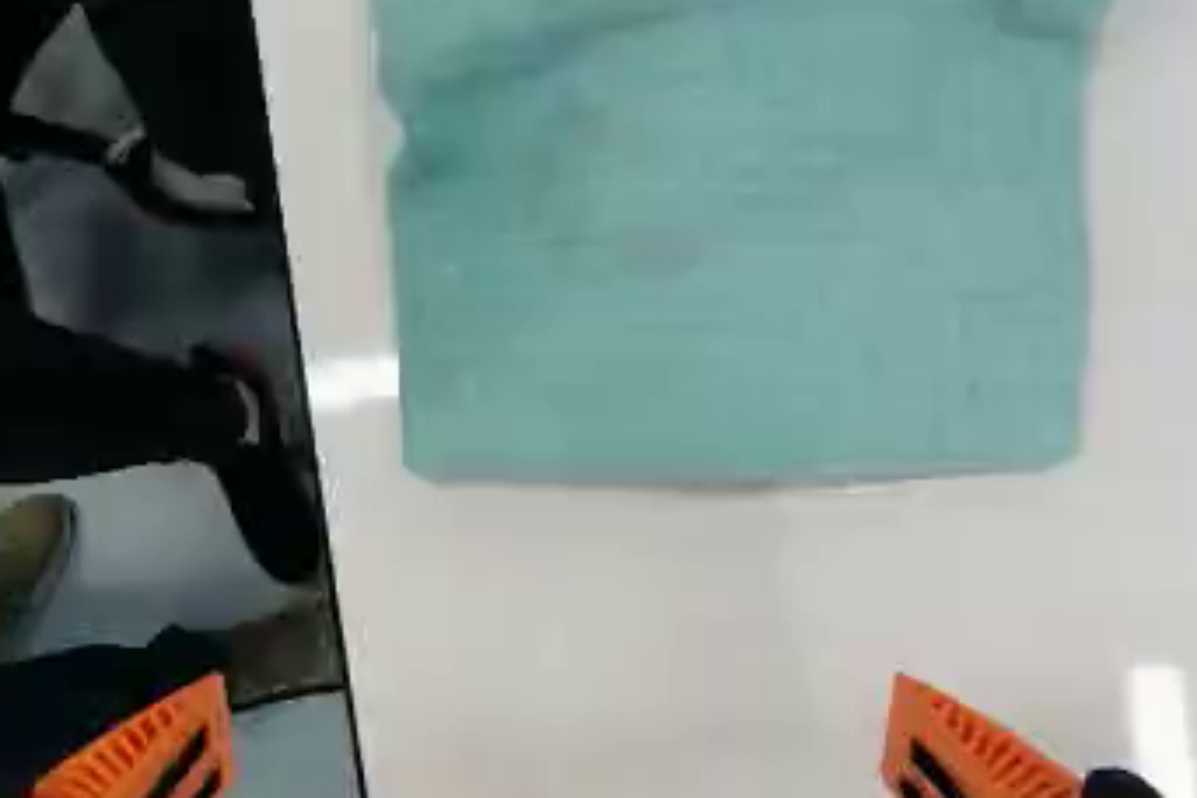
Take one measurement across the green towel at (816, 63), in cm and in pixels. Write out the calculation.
Actual span: about 16.6 cm
Edge pixels: (379, 63), (1086, 63)
Span in pixels = 1086 - 379 = 707 px
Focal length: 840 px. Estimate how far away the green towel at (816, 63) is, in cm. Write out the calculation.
Distance = focal length * actual span / span in pixels = 840 * 16.6 / 707 = 19.7 cm
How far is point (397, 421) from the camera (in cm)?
22.8
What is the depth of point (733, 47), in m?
0.190
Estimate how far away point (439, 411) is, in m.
0.213
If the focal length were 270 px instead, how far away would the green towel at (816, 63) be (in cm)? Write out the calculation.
Distance = focal length * actual span / span in pixels = 270 * 16.6 / 707 = 6.3 cm
